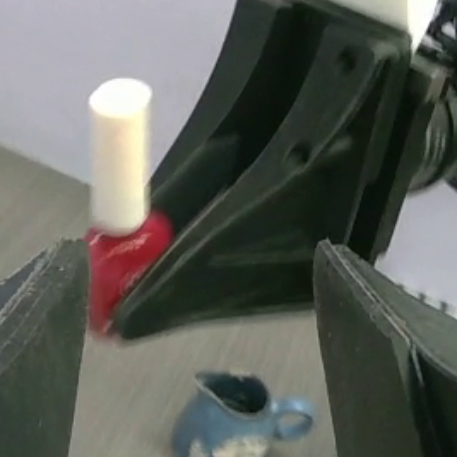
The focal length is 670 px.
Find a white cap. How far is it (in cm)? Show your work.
Location: (122, 100)
Opposite edges: (93, 157), (148, 157)
Apparent size = 148 − 93 = 55 px
Physical size ≈ 1.6 cm
Depth = focal length × physical size ÷ apparent size = 670 × 1.6 ÷ 55 = 19.5 cm
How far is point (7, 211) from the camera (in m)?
0.83
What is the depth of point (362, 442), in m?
0.11
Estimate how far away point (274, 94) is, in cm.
24.6
